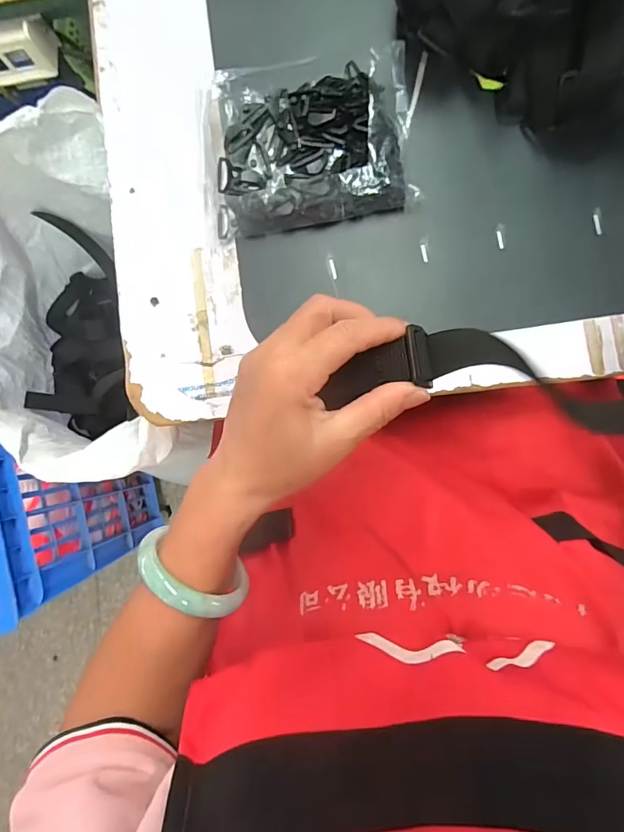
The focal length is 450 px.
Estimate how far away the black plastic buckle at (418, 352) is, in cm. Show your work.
Edges: (414, 325), (422, 388)
Physical size: about 3.4 cm
Size in pixels = sqrt((422 - 414)^2 + (388 - 325)^2) = 64 px
Depth = focal length * physical size / size in pixels = 450 * 3.4 / 64 = 23.9 cm
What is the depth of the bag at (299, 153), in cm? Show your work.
Edges: (205, 156), (408, 121)
Physical size: about 17.8 cm
Size in pixels = sqrt((408 - 205)^2 + (156 - 121)^2) = 206 px
Depth = focal length * physical size / size in pixels = 450 * 17.8 / 206 = 38.9 cm
